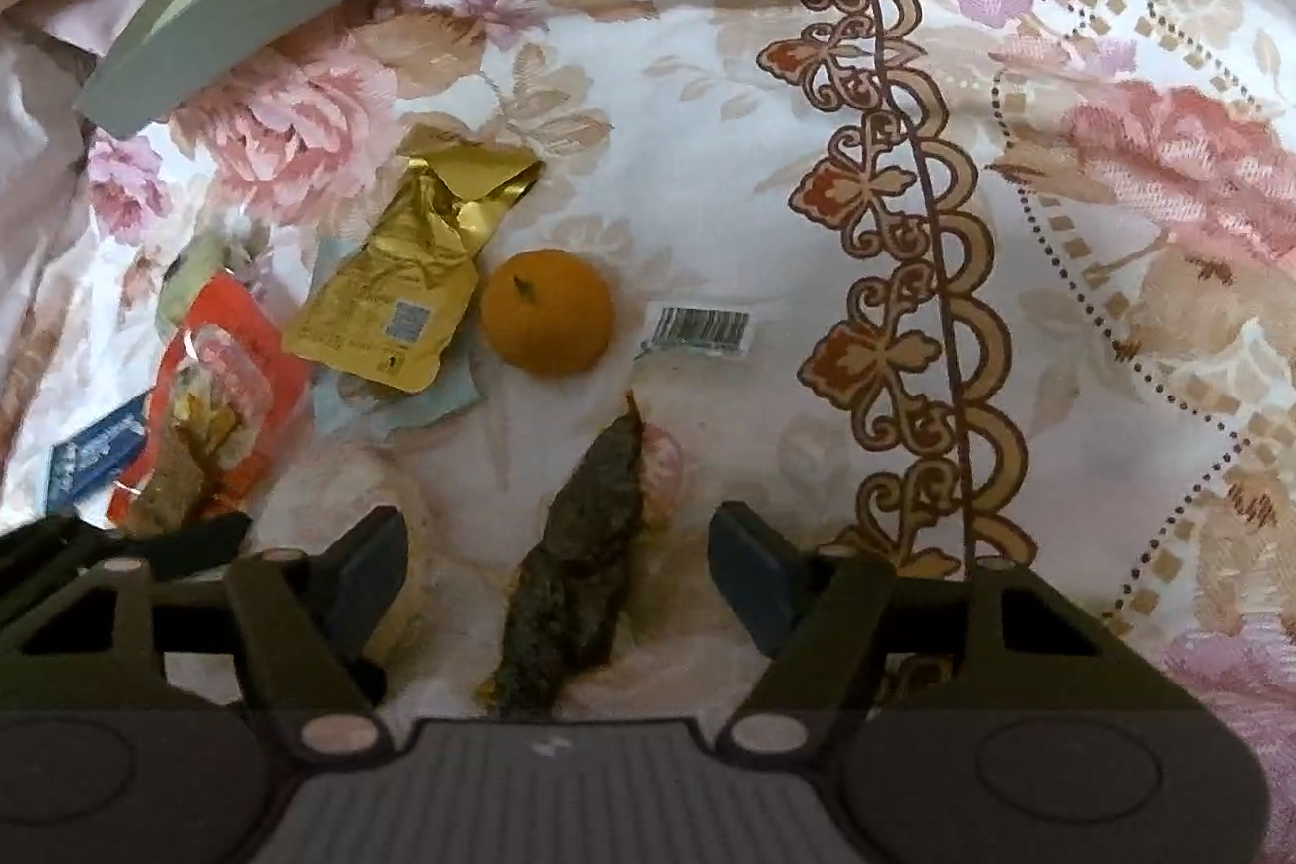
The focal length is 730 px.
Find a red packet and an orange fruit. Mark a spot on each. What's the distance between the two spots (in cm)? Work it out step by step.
Red packet: pixel (226, 366), depth ≈ 26.9 cm
Orange fruit: pixel (543, 304), depth ≈ 19.1 cm
Gap in the image plane ≈ 12.9 cm
Depth gap = 26.9 - 19.1 = 7.8 cm
Straight-line distance = √(gap in the image plane² + depth gap²) = √(12.9² + 7.8²) = 15.1 cm
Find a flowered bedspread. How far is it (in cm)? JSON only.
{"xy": [960, 77], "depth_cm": 16.5}
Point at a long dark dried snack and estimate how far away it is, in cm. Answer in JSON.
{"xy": [571, 593], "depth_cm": 15.6}
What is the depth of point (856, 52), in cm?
18.5
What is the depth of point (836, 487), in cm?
14.8
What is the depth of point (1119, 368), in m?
0.120
